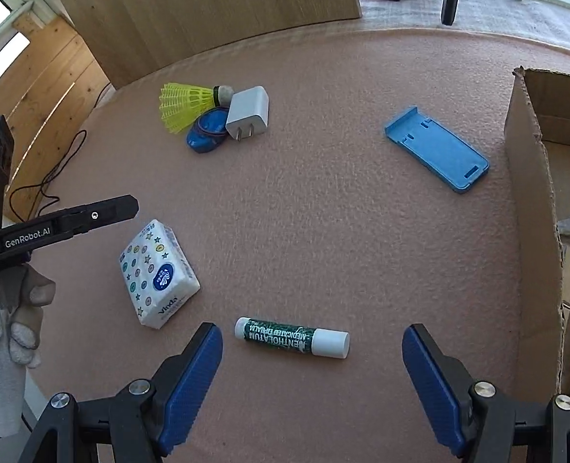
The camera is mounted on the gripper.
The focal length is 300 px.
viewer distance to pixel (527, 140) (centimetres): 11.8
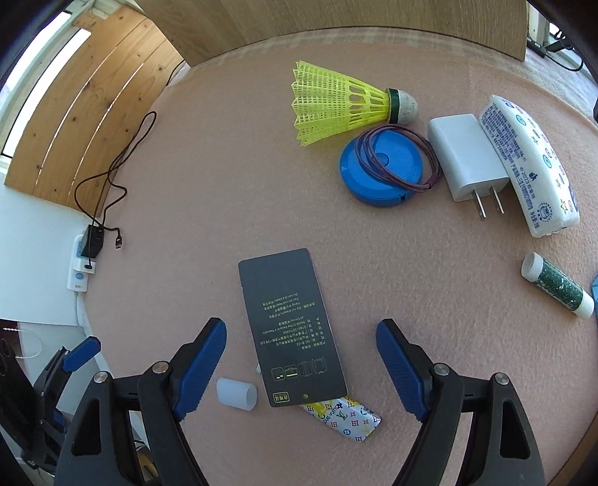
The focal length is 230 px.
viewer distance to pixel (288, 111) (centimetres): 17.5
